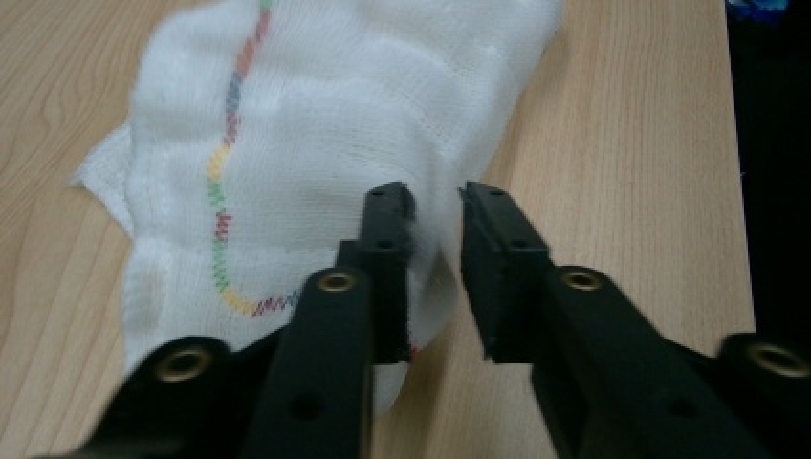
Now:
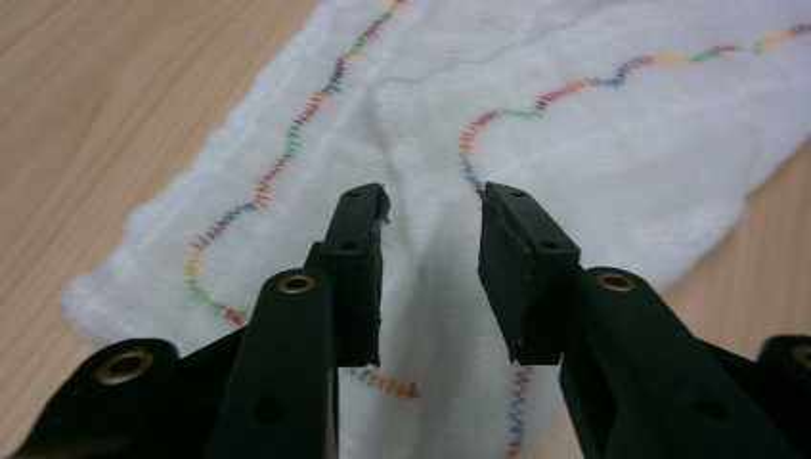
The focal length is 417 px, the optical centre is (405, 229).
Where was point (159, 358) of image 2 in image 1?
on the gripper
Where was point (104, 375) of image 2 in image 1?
on the gripper
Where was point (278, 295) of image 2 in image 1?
on the gripper
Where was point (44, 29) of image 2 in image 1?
out of view
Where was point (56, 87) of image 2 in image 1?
out of view
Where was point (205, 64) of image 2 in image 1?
[20, 26]
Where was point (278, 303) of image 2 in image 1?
on the gripper
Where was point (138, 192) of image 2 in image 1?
out of view
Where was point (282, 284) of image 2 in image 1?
on the gripper
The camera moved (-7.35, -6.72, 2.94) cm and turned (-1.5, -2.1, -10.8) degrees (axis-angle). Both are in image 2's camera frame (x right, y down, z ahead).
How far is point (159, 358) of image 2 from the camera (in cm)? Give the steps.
In image 1: it moves with the camera, so can't triangulate
Estimated depth ≈ 6.0 cm
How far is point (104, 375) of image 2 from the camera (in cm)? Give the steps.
In image 1: it moves with the camera, so can't triangulate
Estimated depth ≈ 5.7 cm
